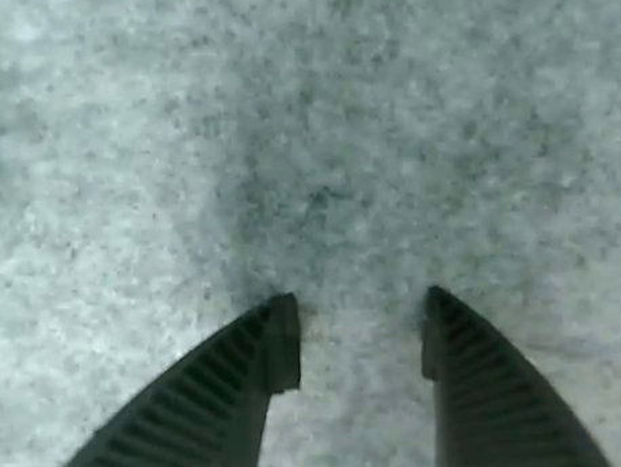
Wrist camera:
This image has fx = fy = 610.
does the spot at pixel (266, 342) exceed 5 inches in distance from the camera
Reply YES or NO.
NO.
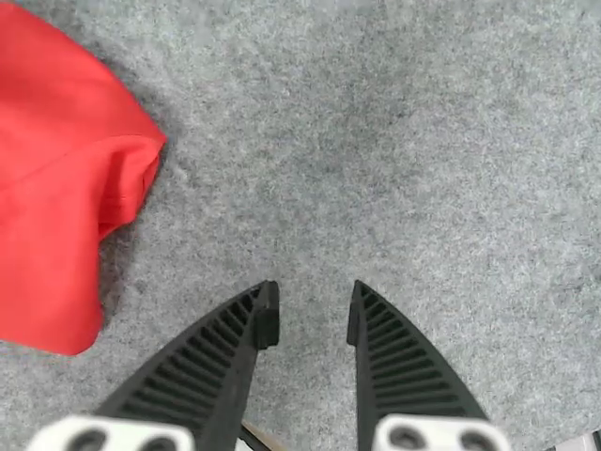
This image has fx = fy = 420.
does the spot at pixel (204, 393) exceed 2.8 inches in distance from the camera
Reply YES or NO.
YES.
